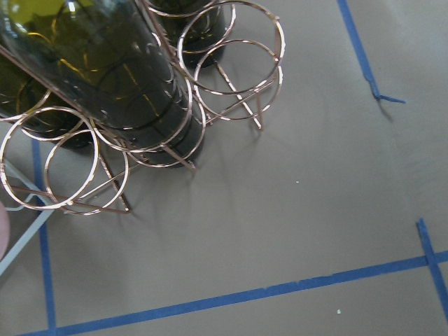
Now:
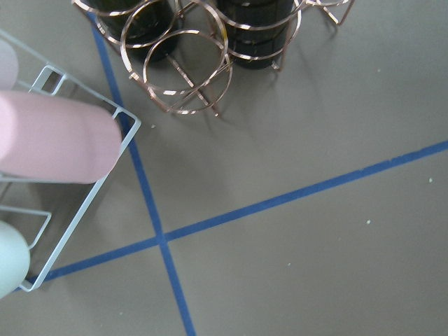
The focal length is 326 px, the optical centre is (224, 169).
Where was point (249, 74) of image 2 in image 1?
[167, 171]
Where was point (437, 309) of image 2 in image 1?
out of view
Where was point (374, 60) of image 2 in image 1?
[295, 171]
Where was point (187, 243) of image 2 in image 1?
out of view
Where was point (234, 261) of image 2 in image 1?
out of view
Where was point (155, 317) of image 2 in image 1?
out of view
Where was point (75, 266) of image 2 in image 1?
out of view
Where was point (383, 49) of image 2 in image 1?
[306, 160]
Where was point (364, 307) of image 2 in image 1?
out of view
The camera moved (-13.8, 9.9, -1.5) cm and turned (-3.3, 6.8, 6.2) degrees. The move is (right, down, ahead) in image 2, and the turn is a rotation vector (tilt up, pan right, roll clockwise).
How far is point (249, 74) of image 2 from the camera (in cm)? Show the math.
Match in image 1: (167, 171)
Lens distortion: small
With the camera's turn undone = (167, 171) rotated by (3.3, -6.8, -6.2) degrees = (126, 160)
Disparity in x = 126 − 249 = -123 px
Pixels from centre = 126 − 224 = -98 px
Depth = (focal length × move right − pixels from centre × move ahead) ÷ disparity = (326 × (-13.8) − (-98) × (-1.5)) ÷ (-123) = (-4498.8 − 147) ÷ (-123) = -4645.8 ÷ (-123) = 37.8 cm
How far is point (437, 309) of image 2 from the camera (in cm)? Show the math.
Match in image 1: out of view, so can't triangulate
Depth ≈ 34.2 cm
